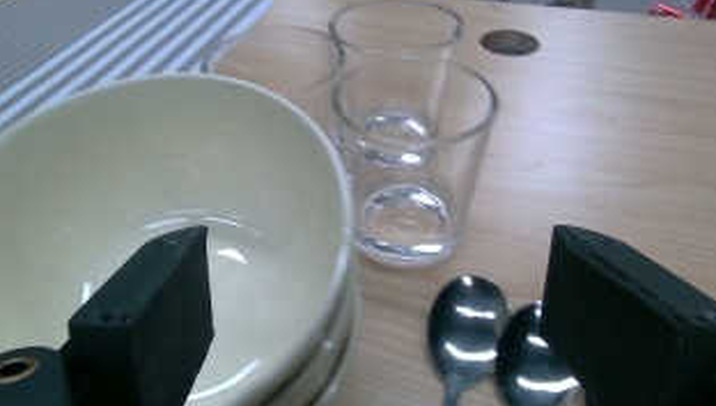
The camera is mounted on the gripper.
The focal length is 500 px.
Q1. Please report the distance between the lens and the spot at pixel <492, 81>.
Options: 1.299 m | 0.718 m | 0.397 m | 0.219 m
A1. 0.397 m

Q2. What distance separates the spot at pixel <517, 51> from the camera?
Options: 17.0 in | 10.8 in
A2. 17.0 in

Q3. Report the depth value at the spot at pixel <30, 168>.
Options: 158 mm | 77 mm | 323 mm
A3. 158 mm

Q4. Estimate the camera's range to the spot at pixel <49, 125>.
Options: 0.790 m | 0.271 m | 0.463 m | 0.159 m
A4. 0.159 m

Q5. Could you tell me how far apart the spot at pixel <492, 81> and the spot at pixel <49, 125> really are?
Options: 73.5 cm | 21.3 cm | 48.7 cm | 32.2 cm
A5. 32.2 cm

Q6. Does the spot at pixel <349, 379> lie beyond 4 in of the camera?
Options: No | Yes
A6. Yes

